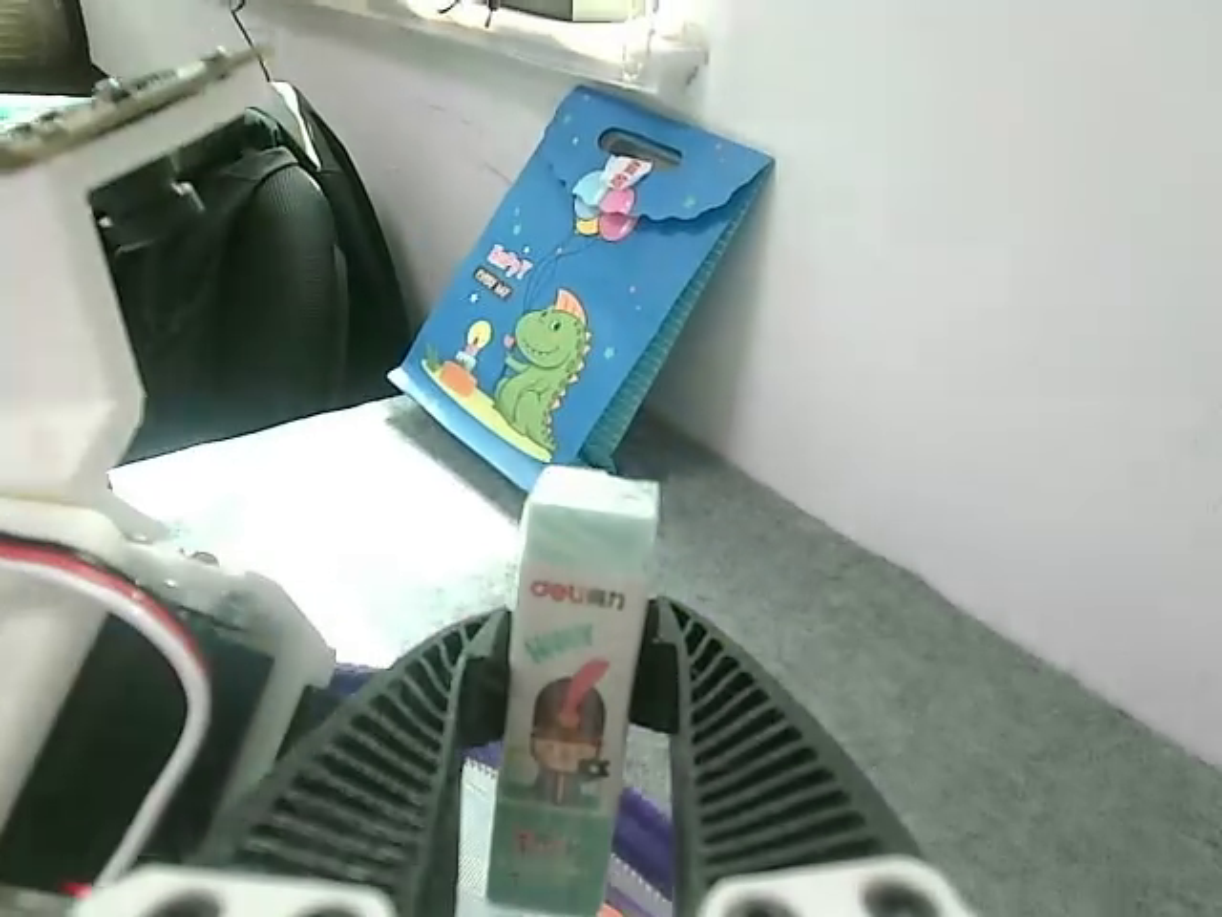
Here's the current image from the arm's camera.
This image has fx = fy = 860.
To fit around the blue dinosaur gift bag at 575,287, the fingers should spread 27.1 centimeters.
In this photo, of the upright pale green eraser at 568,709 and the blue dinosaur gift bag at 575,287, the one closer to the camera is the upright pale green eraser.
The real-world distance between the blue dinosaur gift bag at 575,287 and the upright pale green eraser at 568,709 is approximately 52.9 centimeters.
